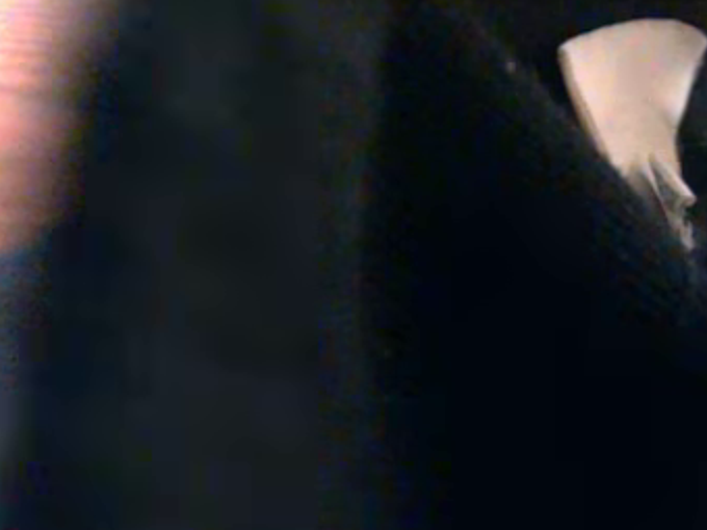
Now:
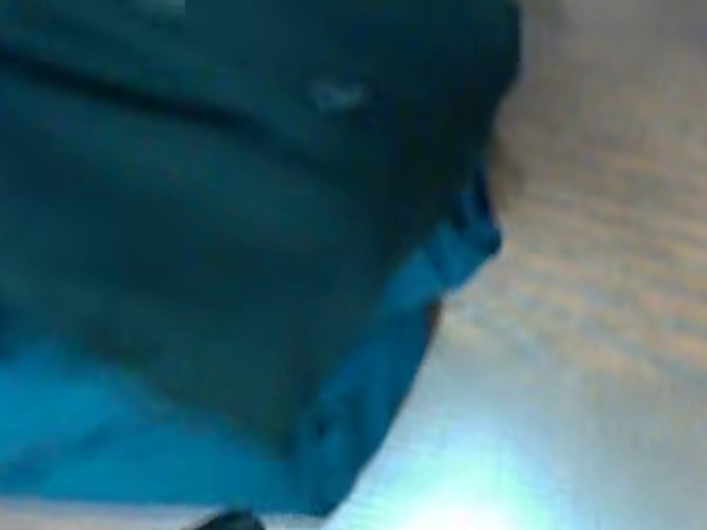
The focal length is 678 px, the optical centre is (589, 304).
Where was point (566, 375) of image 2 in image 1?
out of view
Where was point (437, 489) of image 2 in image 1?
out of view
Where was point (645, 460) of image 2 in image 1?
out of view
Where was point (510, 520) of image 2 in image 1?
out of view
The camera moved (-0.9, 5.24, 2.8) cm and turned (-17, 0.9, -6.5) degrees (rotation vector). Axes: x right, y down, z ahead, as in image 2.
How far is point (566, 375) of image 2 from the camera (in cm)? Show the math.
Match in image 1: out of view, so can't triangulate
Depth by eye ≈ 29.1 cm
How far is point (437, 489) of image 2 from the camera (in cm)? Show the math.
Match in image 1: out of view, so can't triangulate
Depth by eye ≈ 28.7 cm
